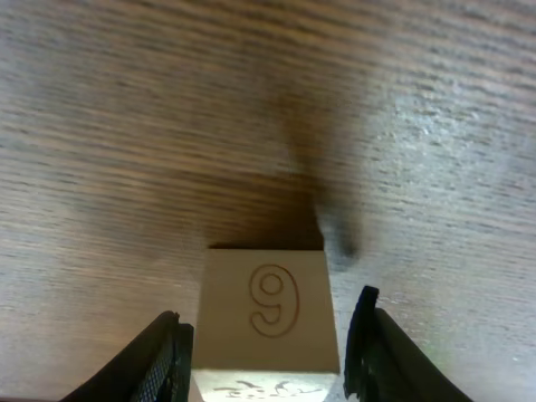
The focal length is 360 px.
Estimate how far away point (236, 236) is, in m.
0.089
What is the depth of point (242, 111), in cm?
6.1
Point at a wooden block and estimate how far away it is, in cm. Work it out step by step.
Pixel: (266, 356)
Endpoints: (195, 326), (334, 326)
Span in the image = 334 - 195 = 139 px
Actual span ≈ 2.9 cm
Distance = focal length · actual span / span in the image = 360 · 2.9 / 139 = 7.5 cm
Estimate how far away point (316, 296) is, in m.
0.080
